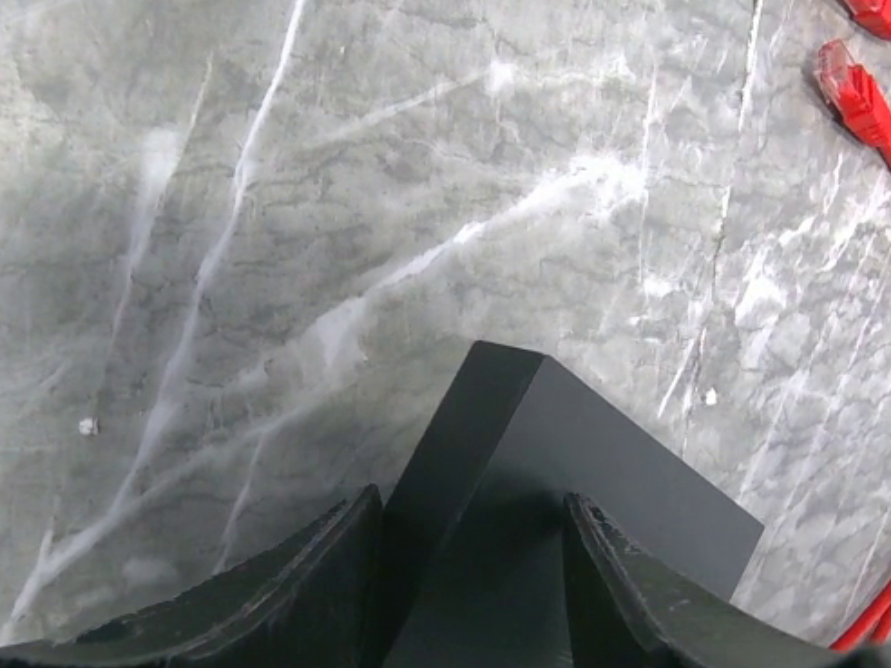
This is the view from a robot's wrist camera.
Robot self-check: advance 6 centimetres in gripper direction; still short of the red plug at [848, 84]?
(1) No
(2) Yes
(2)
For alignment with the red plug at [848, 84], what lateral step should the arm take?
(1) left 10.9 centimetres
(2) right 10.9 centimetres
(2)
